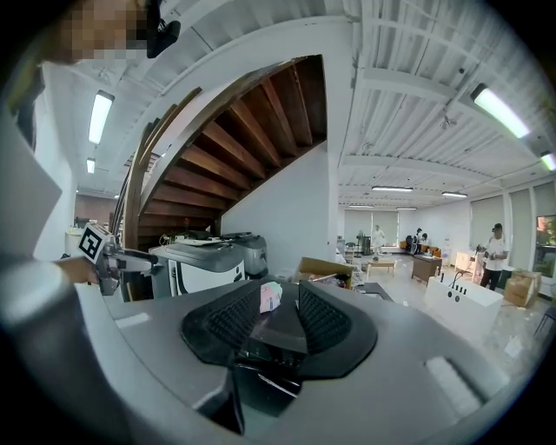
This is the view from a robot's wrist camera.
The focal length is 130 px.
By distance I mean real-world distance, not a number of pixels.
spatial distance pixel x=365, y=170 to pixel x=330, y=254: 2.12 m.
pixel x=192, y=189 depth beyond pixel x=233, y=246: 0.41 m.
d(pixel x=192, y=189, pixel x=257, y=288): 1.65 m.
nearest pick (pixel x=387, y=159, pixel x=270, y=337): Pixel x=270, y=337.
